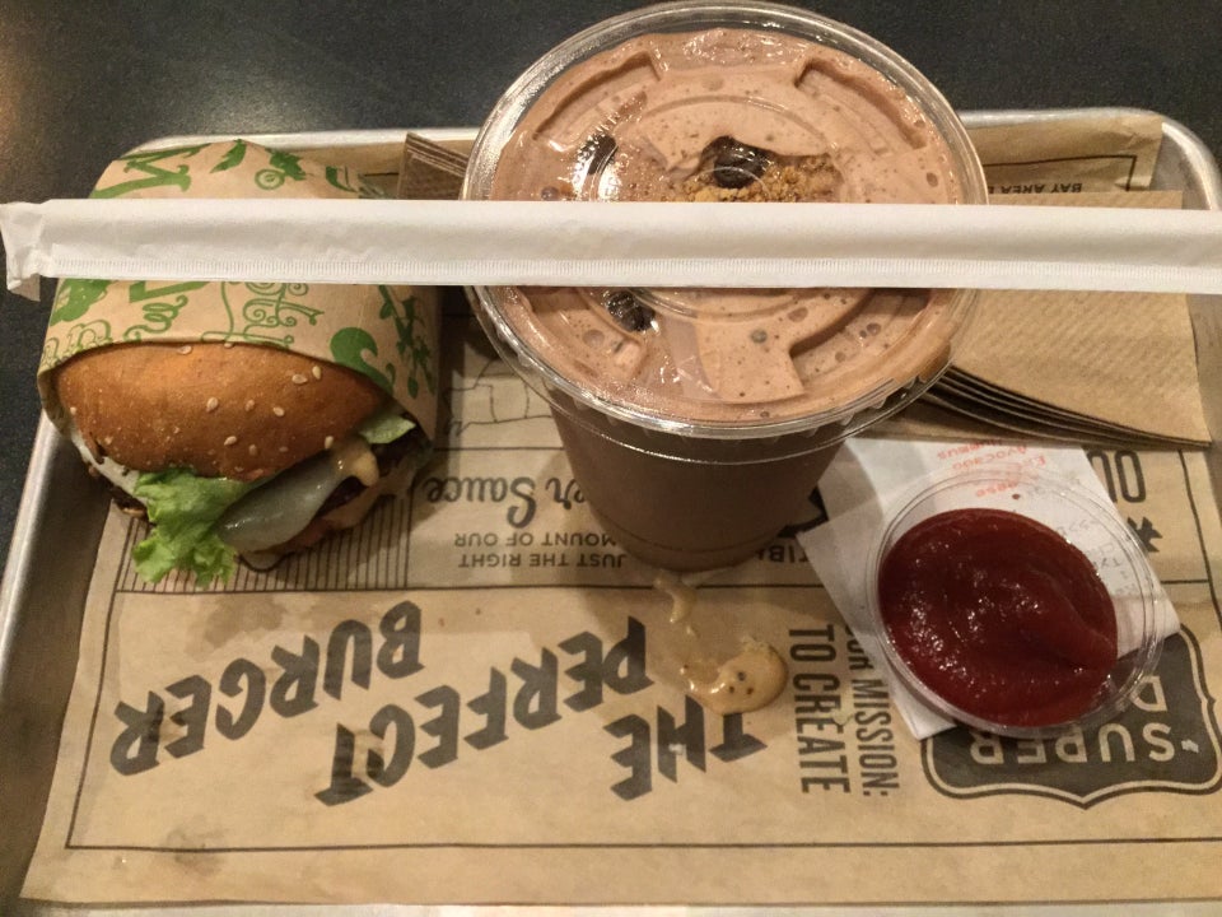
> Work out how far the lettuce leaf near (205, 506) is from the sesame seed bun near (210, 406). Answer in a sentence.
Measured in 3D, the distance from the lettuce leaf near (205, 506) to the sesame seed bun near (210, 406) is 2.8 cm.
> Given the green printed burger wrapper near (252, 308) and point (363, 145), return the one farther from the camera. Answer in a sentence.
Between the green printed burger wrapper near (252, 308) and point (363, 145), the object deeper in the scene is point (363, 145).
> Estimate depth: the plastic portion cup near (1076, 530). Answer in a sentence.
The z-distance from the camera to the plastic portion cup near (1076, 530) is 33.3 cm.
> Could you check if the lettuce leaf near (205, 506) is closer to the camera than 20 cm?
No
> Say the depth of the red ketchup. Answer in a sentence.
The depth of the red ketchup is 30.3 cm.
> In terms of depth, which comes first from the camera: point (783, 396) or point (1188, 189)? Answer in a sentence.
Weighing point (783, 396) against point (1188, 189) for camera distance, the nearer is point (783, 396).
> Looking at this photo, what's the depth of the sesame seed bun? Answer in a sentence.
In camera coordinates, the sesame seed bun has a depth of 30.5 cm.
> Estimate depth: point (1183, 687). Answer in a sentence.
Point (1183, 687) sits 31.8 cm from the camera.
